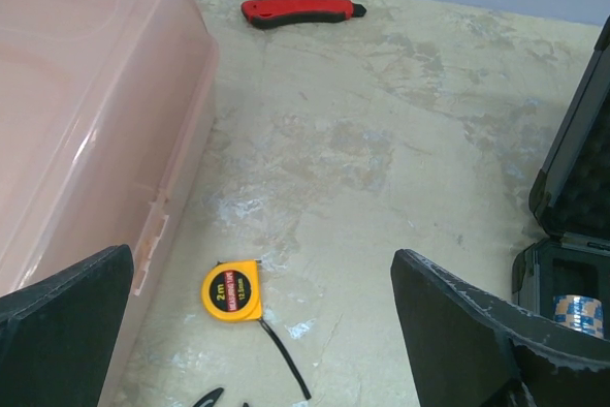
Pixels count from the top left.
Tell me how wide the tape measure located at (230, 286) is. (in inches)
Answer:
The tape measure located at (230, 286) has a width of 2.2 inches.
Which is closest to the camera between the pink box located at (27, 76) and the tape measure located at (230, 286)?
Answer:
Comparing the pink box located at (27, 76) with the tape measure located at (230, 286), the nearer to the camera is the pink box.
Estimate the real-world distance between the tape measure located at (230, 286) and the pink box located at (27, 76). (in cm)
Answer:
The tape measure located at (230, 286) and the pink box located at (27, 76) are 24.5 centimeters apart.
